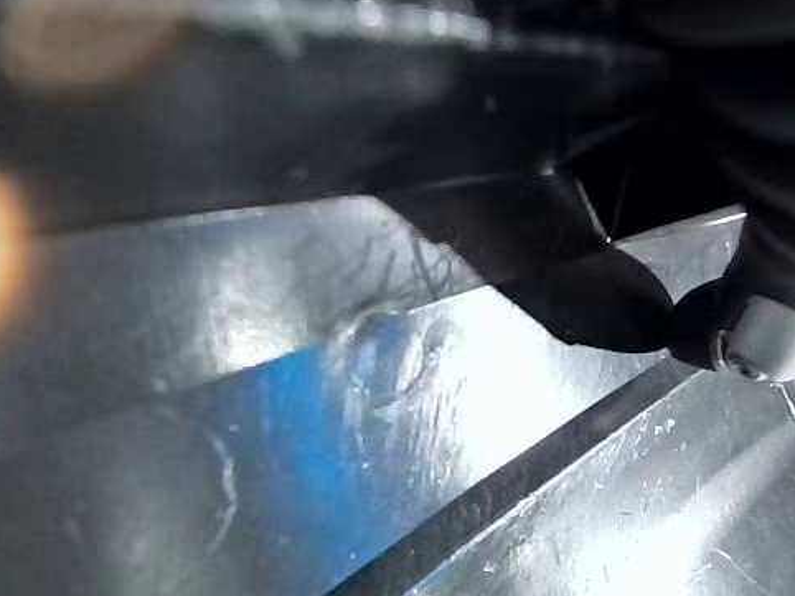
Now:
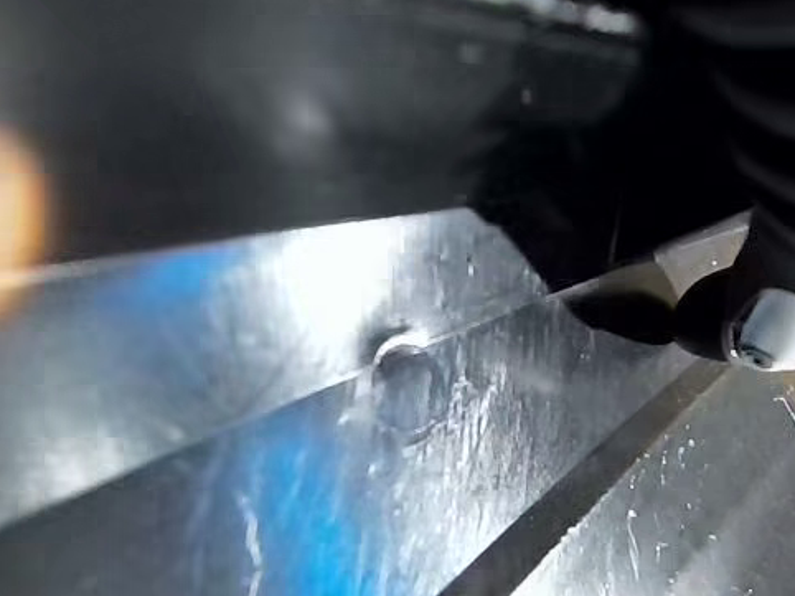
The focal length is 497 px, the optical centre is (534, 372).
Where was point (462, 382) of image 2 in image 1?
moved
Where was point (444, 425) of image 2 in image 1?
moved
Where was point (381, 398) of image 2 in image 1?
moved
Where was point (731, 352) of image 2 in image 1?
on the gripper
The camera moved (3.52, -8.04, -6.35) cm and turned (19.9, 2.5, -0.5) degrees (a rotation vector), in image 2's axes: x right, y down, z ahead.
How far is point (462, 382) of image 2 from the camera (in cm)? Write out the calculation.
Same point in image 1: it moved, so can't triangulate
Depth by eye ~ 7.2 cm
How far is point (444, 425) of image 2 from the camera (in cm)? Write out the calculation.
Same point in image 1: it moved, so can't triangulate
Depth by eye ~ 6.9 cm
